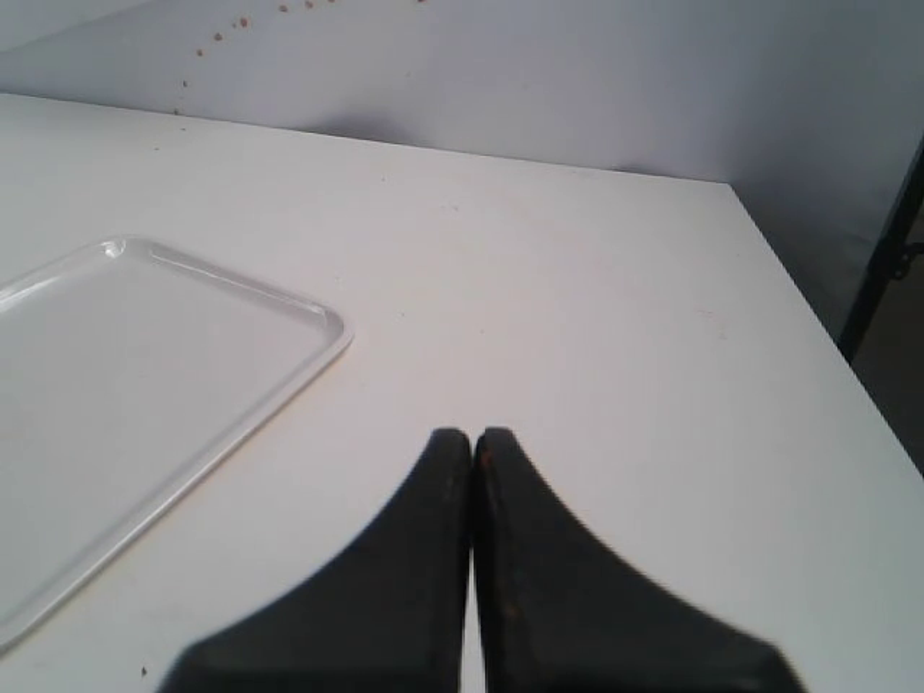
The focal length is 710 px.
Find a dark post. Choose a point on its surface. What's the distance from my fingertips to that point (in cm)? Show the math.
Where the fingertips would meet: at (469, 516), depth ≈ 12.0 cm
Dark post: at (890, 247), depth ≈ 75.7 cm
Ahead = object depth − fingertip depth = 75.7 − 12.0 = 63.7 cm
Right of the fingertips ≈ 45.1 cm
Down from the fingertips ≈ -10.6 cm
Straight-line distance = √(ahead² + right² + down²) = √(63.7² + 45.1² + (-10.6)²) = 78.8 cm
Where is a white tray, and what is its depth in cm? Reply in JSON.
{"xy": [311, 311], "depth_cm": 45.0}
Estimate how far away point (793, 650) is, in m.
0.299
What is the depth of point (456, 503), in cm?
8.9
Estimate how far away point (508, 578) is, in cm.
7.2
